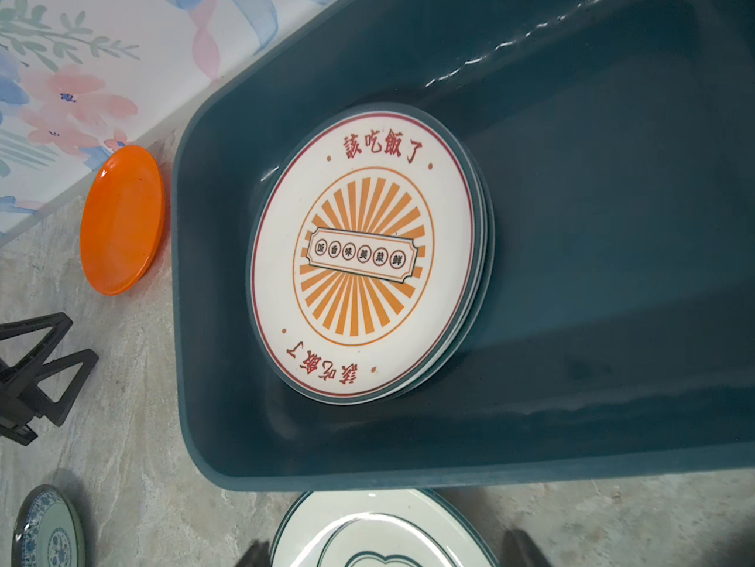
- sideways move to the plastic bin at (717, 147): 16.3 centimetres right.
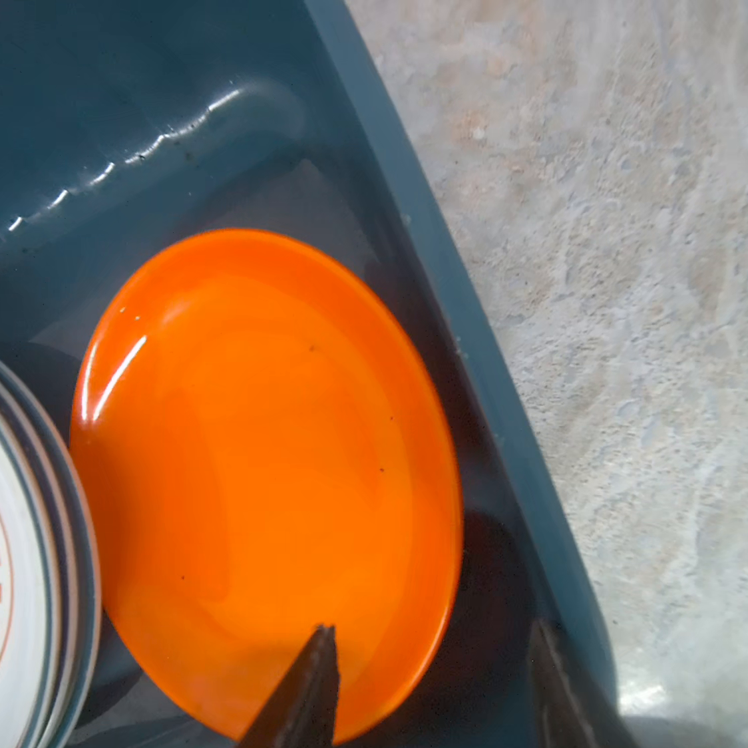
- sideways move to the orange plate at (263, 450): 5.7 centimetres left.
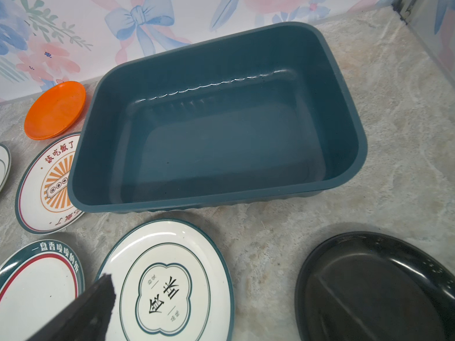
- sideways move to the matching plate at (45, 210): 29.3 centimetres left.
